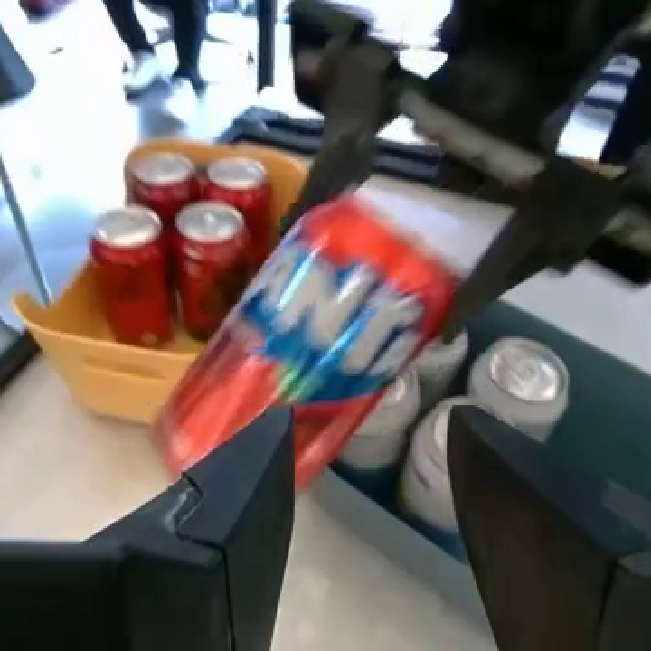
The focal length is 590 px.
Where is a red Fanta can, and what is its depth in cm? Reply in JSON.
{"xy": [340, 310], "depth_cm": 18.3}
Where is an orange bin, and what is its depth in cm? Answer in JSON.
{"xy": [120, 377], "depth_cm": 42.8}
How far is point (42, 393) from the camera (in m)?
0.513
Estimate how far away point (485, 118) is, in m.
0.228
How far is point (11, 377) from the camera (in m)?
0.522
